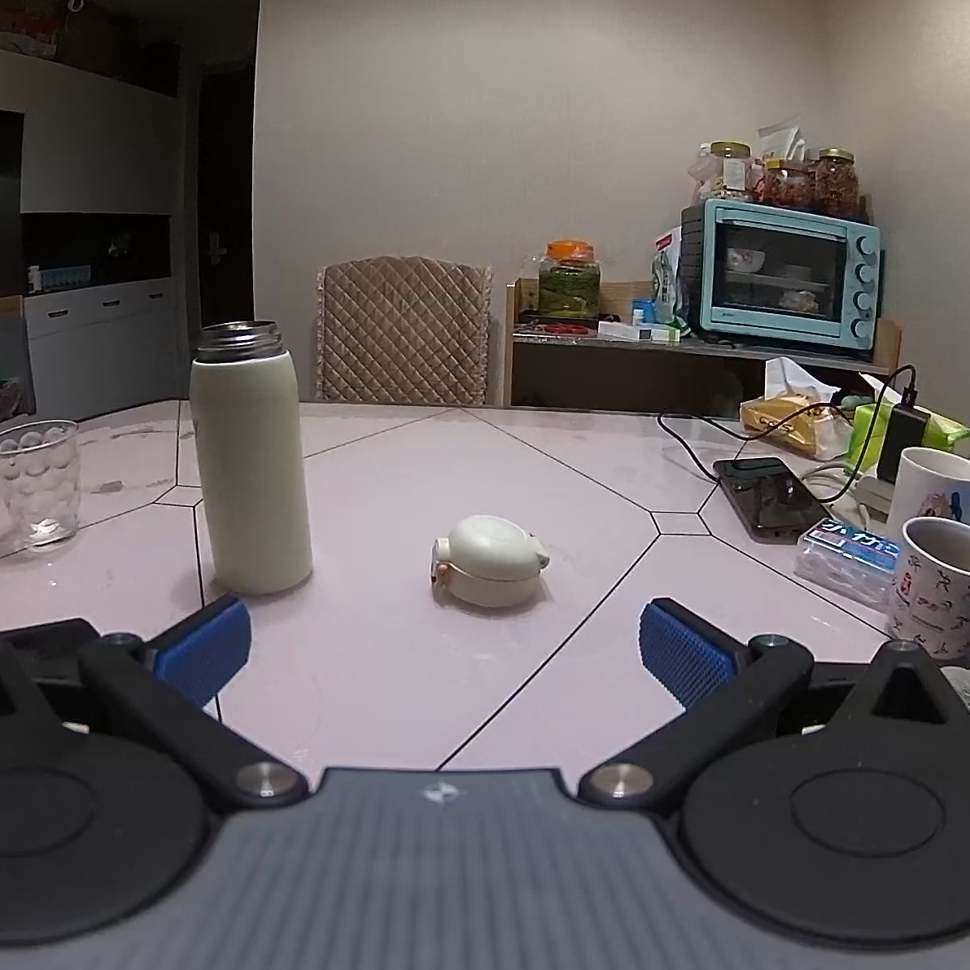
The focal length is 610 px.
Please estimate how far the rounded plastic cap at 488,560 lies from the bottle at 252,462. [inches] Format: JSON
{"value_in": 5.9}
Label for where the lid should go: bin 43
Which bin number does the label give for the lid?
The label gives bin 43 for the lid.
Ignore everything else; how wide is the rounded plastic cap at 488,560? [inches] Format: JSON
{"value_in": 2.7}
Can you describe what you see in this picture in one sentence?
Two gripper fingers with blue pads reach toward a pale tabletop holding an open bottle, a separate lid, cups, a phone and tissue packs, with a chair and a toaster oven in the background.
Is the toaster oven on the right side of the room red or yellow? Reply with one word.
Blue
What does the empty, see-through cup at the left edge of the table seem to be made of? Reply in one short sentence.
It seems to be made of clear glass or plastic.
